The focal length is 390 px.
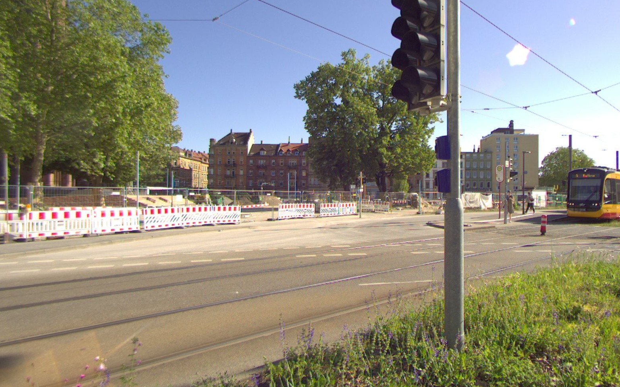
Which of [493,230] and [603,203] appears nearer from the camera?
[493,230]

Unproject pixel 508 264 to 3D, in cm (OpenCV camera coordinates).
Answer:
(423, 146, 809)

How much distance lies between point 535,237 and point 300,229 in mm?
9264

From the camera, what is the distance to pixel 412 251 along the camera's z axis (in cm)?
1019

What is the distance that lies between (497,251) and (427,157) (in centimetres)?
4604

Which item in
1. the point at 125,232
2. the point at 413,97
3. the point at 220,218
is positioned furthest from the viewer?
the point at 220,218

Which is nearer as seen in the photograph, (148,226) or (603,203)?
(148,226)

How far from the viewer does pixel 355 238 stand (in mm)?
13241

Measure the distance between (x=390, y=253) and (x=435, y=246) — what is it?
2.30 meters

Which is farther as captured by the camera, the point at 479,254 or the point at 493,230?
the point at 493,230

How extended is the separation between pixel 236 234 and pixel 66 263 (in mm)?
6952

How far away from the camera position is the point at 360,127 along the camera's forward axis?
1931 inches

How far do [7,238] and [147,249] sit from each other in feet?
21.9

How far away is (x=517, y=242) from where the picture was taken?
12325 mm

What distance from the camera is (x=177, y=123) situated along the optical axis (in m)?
42.2

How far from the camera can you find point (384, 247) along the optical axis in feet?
35.6

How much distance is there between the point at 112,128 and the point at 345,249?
24.0m

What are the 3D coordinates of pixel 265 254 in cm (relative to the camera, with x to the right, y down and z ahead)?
(-108, 146, 986)

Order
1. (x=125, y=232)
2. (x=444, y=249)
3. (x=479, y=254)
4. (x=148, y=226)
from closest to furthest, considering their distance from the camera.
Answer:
1. (x=479, y=254)
2. (x=444, y=249)
3. (x=125, y=232)
4. (x=148, y=226)

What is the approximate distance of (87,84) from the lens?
86.2 feet

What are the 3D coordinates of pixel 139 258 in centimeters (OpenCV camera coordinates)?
(-401, 147, 959)

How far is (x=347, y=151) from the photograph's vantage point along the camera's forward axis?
167 feet

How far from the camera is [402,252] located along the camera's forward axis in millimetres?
9776
